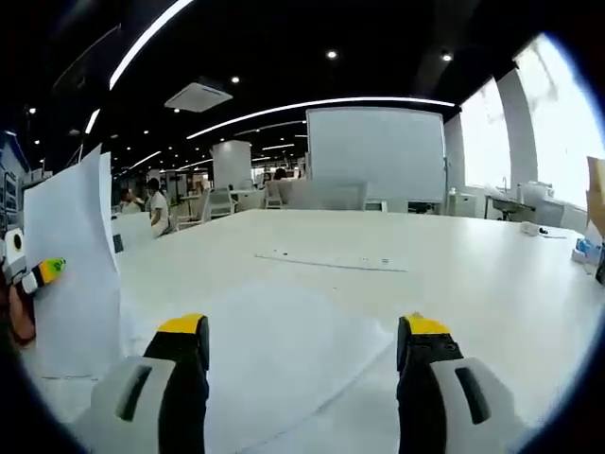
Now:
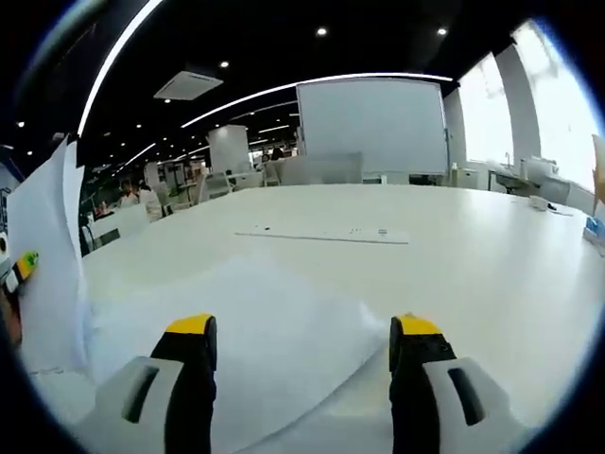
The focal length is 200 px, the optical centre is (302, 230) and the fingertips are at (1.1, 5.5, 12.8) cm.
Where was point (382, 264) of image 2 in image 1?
[386, 288]
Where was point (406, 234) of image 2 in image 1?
[408, 261]
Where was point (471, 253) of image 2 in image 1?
[468, 278]
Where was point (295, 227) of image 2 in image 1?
[306, 253]
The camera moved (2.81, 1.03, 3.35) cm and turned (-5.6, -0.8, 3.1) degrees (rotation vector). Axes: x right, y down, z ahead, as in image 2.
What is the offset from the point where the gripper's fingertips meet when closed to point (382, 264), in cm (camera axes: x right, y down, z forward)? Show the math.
Same point in image 1: (386, 288)
Lens distortion: small
Without the rotation = (386, 288) rotated by (5.6, 0.8, -3.1) degrees = (390, 263)
Shift in x = 390 - 382 = 8 px, too small to triangulate
Estimated depth ~ 21.6 cm
Right of the camera ~ 9.2 cm
Down from the camera ~ 3.9 cm
From the fingertips = (right, down, depth) - fingertips = (9.2, 3.9, 21.6) - (1.1, 5.5, 12.8) = (8.1, -1.6, 8.8) cm
Between the fingers? no
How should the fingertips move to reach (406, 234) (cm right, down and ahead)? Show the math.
Same point in image 1: (408, 261)
Lens distortion: too large to triangulate
Estimated depth ~ 28.6 cm
Right of the camera ~ 16.5 cm
Down from the camera ~ 0.6 cm
From the fingertips = (right, down, depth) - fingertips = (16.5, 0.6, 28.6) - (1.1, 5.5, 12.8) = (15.4, -4.9, 15.8) cm
Between the fingers? no
